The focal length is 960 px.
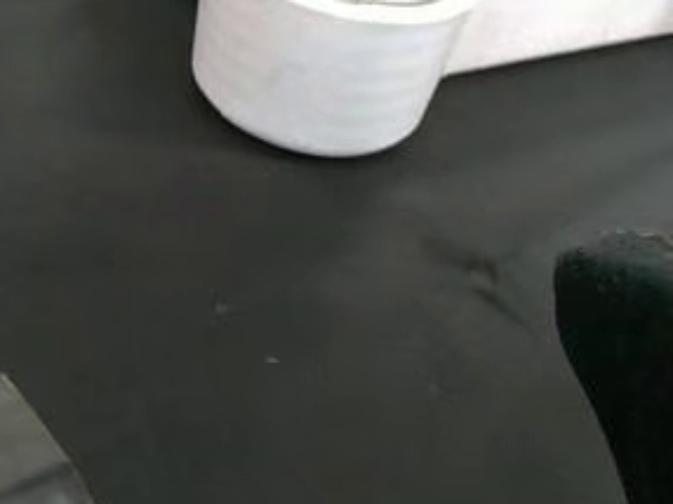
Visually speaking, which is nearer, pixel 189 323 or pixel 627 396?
pixel 627 396

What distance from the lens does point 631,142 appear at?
24.9cm

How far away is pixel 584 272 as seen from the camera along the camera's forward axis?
4.06 inches

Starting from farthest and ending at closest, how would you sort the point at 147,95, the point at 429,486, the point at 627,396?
the point at 147,95 → the point at 429,486 → the point at 627,396

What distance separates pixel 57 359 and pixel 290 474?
0.042m

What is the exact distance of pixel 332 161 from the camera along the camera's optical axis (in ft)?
0.690

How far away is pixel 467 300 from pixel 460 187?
0.033m

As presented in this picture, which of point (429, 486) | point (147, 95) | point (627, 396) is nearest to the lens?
point (627, 396)

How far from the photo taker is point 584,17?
0.252m

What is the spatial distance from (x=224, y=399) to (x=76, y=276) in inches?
1.39

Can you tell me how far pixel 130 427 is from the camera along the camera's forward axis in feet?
0.488

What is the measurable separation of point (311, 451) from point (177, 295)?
0.038 metres

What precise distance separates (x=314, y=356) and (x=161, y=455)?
0.037m

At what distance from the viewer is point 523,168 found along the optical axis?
0.749ft

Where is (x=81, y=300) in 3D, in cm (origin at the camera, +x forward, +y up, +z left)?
(16.5, -0.9, 4.5)

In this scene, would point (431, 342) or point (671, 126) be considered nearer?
point (431, 342)

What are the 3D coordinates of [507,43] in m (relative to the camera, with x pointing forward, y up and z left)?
(0.240, 0.051, -0.041)

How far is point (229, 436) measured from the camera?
0.504ft

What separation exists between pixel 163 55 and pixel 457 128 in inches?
2.81

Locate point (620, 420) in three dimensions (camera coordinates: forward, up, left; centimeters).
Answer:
(9.7, -1.6, -2.6)

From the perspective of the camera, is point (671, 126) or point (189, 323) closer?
point (189, 323)

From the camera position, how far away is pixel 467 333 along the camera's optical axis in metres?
0.187

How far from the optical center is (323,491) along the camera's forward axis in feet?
0.496
